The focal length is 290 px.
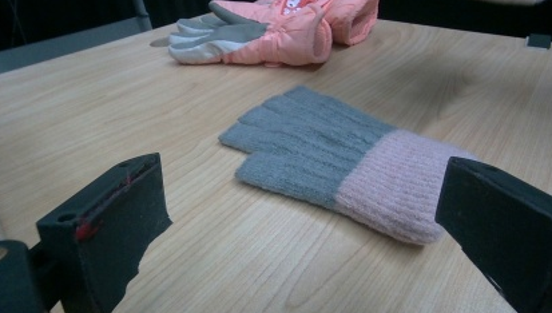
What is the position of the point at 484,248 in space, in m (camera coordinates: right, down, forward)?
(0.054, 0.024, 0.074)

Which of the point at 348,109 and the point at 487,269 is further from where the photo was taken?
the point at 348,109

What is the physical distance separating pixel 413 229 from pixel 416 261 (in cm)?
1.6

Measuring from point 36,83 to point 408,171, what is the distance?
0.412 metres

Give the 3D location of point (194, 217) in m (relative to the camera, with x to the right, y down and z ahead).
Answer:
(-0.047, 0.035, 0.166)

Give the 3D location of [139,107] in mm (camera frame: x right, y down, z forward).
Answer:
(-130, -47, 276)

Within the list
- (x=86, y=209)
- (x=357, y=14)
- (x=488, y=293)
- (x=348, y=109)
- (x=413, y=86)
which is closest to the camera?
(x=86, y=209)

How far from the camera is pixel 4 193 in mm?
191

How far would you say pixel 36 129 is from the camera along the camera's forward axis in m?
0.257

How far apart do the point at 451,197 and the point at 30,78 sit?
0.459m

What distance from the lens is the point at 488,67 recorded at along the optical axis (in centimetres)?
30.1

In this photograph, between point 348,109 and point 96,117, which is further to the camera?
point 96,117

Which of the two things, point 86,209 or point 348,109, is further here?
point 348,109

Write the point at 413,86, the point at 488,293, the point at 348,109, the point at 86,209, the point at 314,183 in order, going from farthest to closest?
the point at 413,86
the point at 348,109
the point at 314,183
the point at 488,293
the point at 86,209

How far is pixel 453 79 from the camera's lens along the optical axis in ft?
0.932

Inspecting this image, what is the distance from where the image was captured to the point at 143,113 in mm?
268

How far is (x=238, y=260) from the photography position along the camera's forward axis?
0.471 feet

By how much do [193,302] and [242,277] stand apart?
0.024 metres

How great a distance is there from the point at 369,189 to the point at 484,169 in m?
0.077

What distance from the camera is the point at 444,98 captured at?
256 mm

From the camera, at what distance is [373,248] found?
14.5 cm

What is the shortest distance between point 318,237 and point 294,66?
0.231 metres

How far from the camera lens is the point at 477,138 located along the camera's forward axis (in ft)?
0.688
